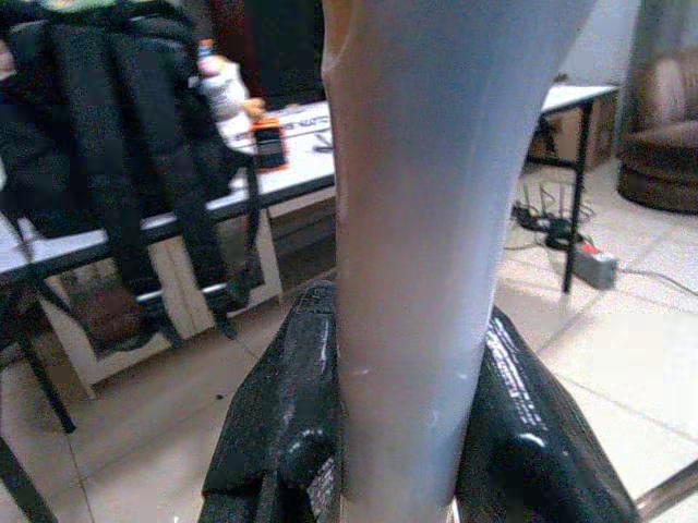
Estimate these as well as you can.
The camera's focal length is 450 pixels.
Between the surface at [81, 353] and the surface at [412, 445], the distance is 127 centimetres.
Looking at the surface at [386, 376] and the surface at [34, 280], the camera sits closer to the surface at [386, 376].
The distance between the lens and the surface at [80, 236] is 53 centimetres.
